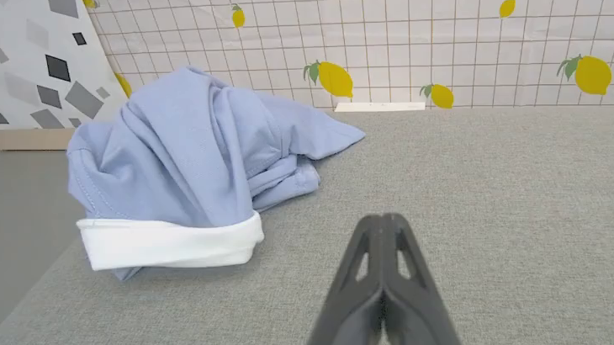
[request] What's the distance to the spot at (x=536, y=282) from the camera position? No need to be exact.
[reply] It's about 24 centimetres away.
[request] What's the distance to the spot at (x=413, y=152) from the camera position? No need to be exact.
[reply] It's about 39 centimetres away.
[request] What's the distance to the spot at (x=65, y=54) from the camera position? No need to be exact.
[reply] It's about 115 centimetres away.
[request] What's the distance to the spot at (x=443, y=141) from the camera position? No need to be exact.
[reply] It's about 40 centimetres away.
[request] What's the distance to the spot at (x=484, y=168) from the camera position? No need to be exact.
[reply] It's about 34 centimetres away.
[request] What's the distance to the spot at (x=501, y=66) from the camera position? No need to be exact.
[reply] It's about 89 centimetres away.
